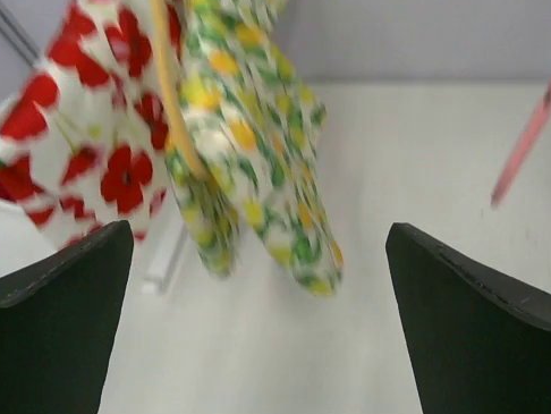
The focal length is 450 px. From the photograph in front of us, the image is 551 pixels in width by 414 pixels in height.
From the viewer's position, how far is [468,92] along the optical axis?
0.664 m

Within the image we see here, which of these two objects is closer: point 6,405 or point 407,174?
point 6,405

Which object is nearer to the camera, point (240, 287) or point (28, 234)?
point (240, 287)

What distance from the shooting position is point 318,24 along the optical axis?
0.622m

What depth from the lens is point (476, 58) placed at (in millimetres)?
609

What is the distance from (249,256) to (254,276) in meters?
0.034

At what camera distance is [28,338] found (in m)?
0.084

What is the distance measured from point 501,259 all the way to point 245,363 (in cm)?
34.4

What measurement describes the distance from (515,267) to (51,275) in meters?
0.565

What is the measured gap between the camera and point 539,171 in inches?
24.35

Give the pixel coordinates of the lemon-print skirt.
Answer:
(255, 120)

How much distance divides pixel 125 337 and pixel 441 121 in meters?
0.575

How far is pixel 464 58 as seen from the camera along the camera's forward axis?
614 millimetres

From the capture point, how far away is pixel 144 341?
0.586 metres

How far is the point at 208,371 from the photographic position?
541 millimetres

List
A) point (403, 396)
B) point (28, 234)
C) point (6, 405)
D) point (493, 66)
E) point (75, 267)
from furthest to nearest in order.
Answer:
1. point (28, 234)
2. point (493, 66)
3. point (403, 396)
4. point (75, 267)
5. point (6, 405)

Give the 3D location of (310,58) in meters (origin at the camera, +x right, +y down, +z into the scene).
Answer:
(0.051, -0.225, 0.672)

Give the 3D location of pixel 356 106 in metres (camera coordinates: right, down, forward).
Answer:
(0.131, -0.166, 0.730)
